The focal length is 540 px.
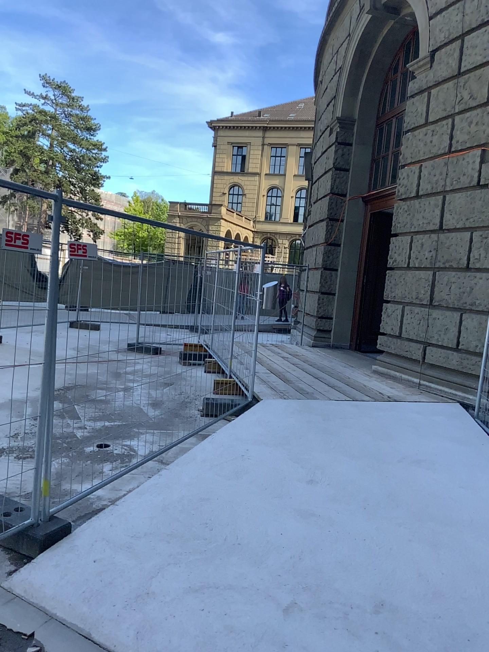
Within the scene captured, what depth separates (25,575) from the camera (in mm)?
2637

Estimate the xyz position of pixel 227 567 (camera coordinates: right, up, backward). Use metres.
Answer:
(-0.09, -1.30, -2.82)

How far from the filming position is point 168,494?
3580 millimetres

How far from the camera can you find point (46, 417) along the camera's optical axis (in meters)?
3.01

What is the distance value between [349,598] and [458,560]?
787mm

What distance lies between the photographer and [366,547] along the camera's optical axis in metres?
3.09

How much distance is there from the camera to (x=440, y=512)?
141 inches

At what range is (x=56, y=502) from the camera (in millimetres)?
3502

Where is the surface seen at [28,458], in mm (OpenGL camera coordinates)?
(-1671, -1082, -4199)

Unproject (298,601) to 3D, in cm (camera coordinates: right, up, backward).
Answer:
(26, -136, -260)

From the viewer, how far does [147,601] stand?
254cm

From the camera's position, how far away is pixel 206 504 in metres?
3.47

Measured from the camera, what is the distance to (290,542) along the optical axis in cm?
310

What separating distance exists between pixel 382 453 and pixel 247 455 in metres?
1.16
